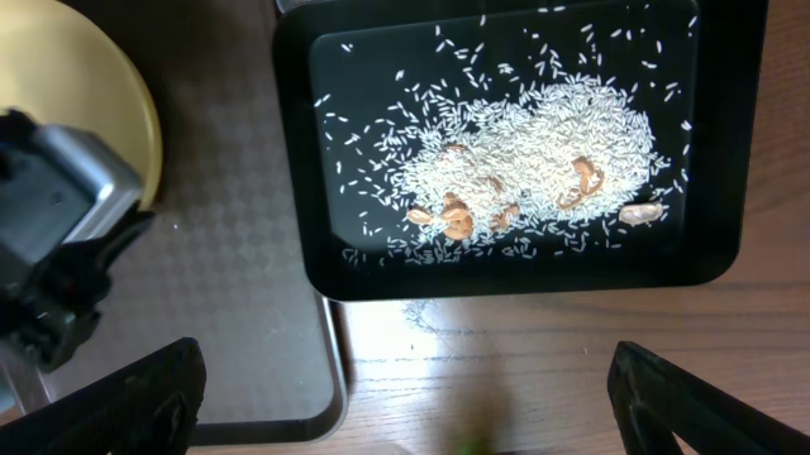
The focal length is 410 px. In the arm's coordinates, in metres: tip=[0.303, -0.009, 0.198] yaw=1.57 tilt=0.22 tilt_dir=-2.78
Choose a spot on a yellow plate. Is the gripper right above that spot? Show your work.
Yellow plate: at (71, 81)
Where the gripper would land: (426, 211)
Gap right in the picture ≈ -0.254 m
Gap up in the picture ≈ 0.091 m
Picture right, in the arm's axes = (cos(yaw), sin(yaw)) = (cos(1.57), sin(1.57)) = (0.001, 1.000)
Picture up, in the arm's axes = (-sin(yaw), cos(yaw)) = (-1.000, 0.001)
Move = gap right * picture right + gap up * picture up = -0.254 * (0.001, 1.000) + 0.091 * (-1.000, 0.001) = (-0.091, -0.254) m
Goal = tip + move = (0.303, -0.009) + (-0.091, -0.254) = (0.212, -0.263) m
Length of the move = sqrt((-0.091)^2 + (-0.254)^2) = 0.270 m
Lined up (within 0.02 m)? 0.270 >= 0.02, so no
